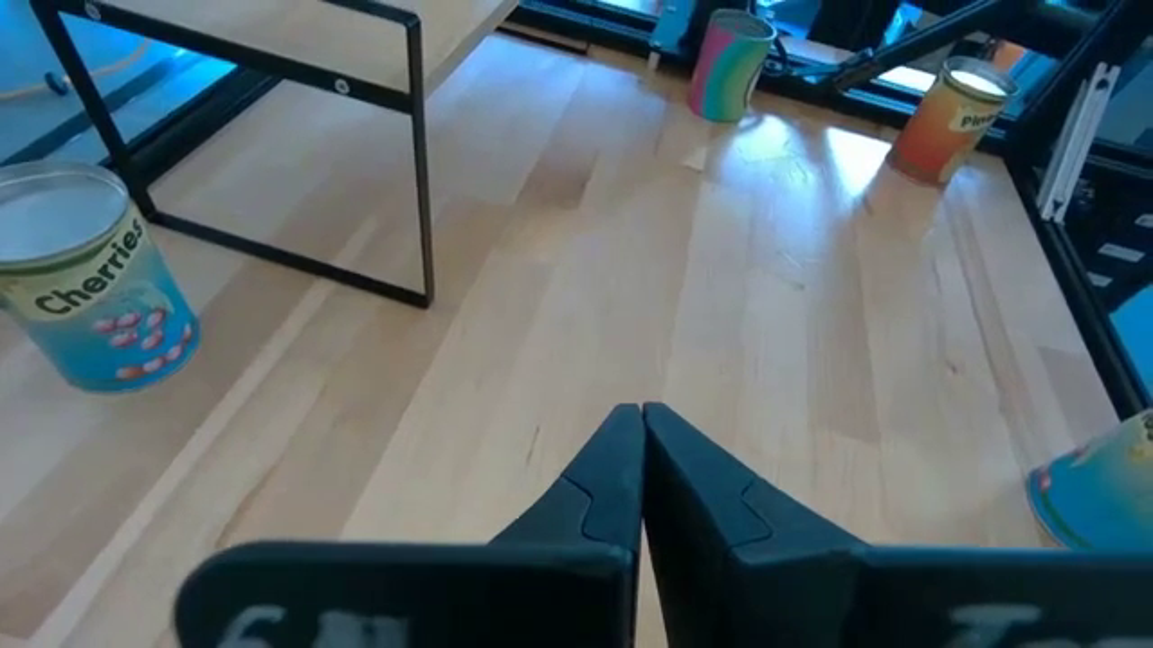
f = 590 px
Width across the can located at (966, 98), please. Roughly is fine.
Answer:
about 6 centimeters
